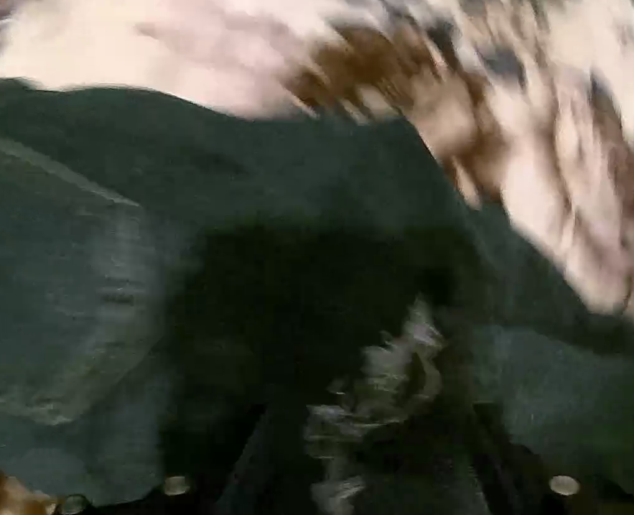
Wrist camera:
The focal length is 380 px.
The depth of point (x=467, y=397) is 15.0 centimetres.
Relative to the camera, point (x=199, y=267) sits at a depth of 14.5 centimetres.
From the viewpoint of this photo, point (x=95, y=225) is 13.6 centimetres away.
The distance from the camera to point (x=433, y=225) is 16.4 centimetres.
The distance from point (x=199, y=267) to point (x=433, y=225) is 10.1 centimetres.
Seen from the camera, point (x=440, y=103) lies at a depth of 21.1 centimetres.
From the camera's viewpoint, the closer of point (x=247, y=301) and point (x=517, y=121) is point (x=247, y=301).
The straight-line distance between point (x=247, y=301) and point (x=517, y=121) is 20.7 centimetres.
